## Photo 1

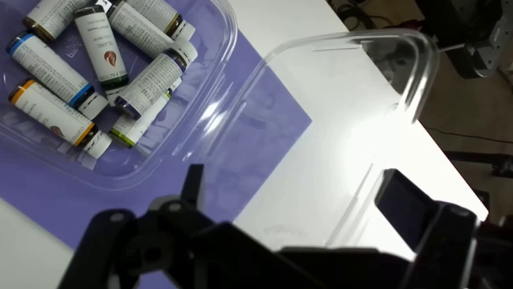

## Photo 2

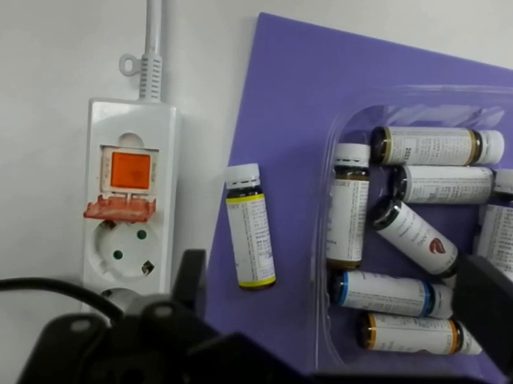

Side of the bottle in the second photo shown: right.
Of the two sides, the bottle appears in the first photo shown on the left.
